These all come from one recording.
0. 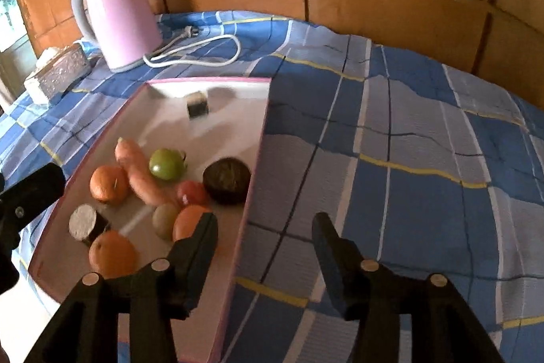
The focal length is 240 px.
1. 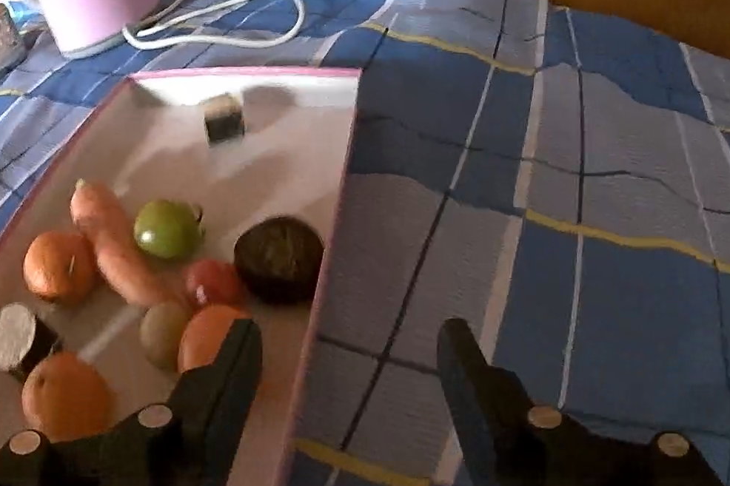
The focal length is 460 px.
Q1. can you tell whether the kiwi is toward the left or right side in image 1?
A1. left

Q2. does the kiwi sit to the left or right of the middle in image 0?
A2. left

